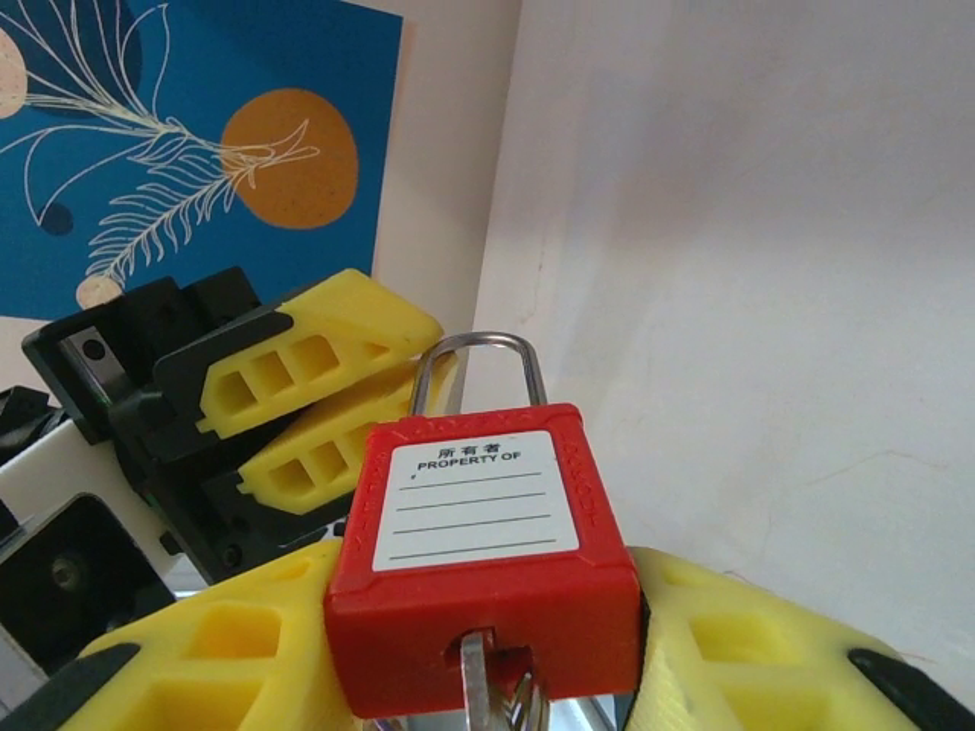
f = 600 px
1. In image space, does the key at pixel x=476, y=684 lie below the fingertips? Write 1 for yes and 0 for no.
1
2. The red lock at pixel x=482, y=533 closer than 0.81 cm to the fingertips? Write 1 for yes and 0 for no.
0
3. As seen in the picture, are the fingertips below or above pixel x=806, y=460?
below
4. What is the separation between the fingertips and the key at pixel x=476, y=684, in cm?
2.4 cm
